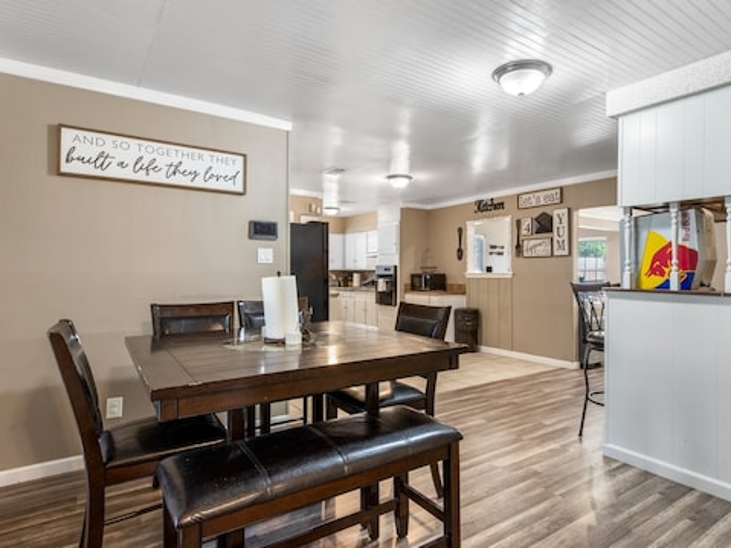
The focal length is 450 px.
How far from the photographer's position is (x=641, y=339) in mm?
2624

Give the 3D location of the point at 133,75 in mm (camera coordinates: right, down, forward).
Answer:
(-1381, -1196, 2892)

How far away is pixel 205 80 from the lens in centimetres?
292

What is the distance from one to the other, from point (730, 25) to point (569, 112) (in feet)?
4.11

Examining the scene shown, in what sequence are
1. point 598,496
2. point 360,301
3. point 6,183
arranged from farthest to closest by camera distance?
point 360,301 > point 6,183 > point 598,496

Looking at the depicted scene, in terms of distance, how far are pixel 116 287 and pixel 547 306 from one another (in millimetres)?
4802

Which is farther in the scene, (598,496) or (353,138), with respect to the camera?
(353,138)

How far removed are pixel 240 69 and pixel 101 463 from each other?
2.16 meters

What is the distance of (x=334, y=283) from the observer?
9359 millimetres

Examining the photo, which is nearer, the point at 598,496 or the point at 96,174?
the point at 598,496

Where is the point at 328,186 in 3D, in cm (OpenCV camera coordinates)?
(-48, -120, 634)

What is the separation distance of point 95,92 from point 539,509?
3499mm

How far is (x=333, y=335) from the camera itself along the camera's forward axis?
2341 mm

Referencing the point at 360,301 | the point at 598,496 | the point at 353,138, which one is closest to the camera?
the point at 598,496

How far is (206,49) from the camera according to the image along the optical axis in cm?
254

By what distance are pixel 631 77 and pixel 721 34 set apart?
0.54 metres

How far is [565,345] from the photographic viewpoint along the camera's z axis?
5.49 m

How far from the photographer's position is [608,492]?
2352 millimetres

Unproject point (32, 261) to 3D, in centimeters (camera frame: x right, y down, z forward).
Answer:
(-190, -7, 283)

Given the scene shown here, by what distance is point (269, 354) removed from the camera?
1.80 metres

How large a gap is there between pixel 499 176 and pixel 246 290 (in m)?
3.51

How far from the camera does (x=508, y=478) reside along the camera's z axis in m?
2.56

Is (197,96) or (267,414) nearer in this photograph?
(267,414)
